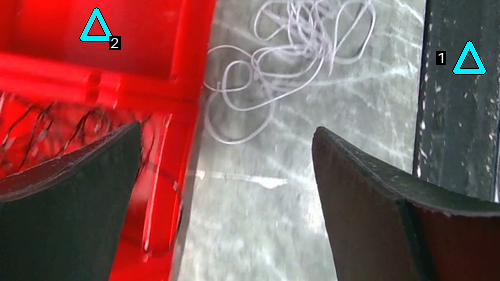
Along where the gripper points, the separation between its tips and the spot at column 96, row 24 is 0.135 metres.
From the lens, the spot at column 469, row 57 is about 0.266 metres away.
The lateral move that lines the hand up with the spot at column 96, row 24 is 0.113 metres to the left.
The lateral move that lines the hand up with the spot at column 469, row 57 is 0.191 metres to the right.
